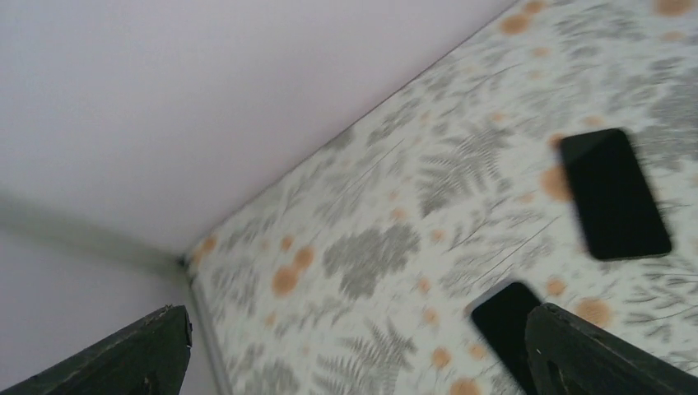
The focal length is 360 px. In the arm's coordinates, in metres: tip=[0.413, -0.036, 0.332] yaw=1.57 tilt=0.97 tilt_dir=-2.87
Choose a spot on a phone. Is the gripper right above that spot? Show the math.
Phone: at (624, 230)
Where the gripper would land: (475, 366)
Gap right in the picture ~ 0.165 m
Gap up in the picture ~ 0.122 m
Picture right, in the arm's axes = (cos(yaw), sin(yaw)) = (cos(1.57), sin(1.57)) = (0.001, 1.000)
Picture up, in the arm's axes = (-sin(yaw), cos(yaw)) = (-1.000, 0.001)
Move = gap right * picture right + gap up * picture up = 0.165 * (0.001, 1.000) + 0.122 * (-1.000, 0.001) = (-0.122, 0.165) m
Target = tip + move = (0.413, -0.036) + (-0.122, 0.165) = (0.291, 0.129) m
Distance to move = sqrt((-0.122)**2 + 0.165**2) = 0.205 m
Lined up (within 0.02 m)? 0.205 >= 0.02, so no
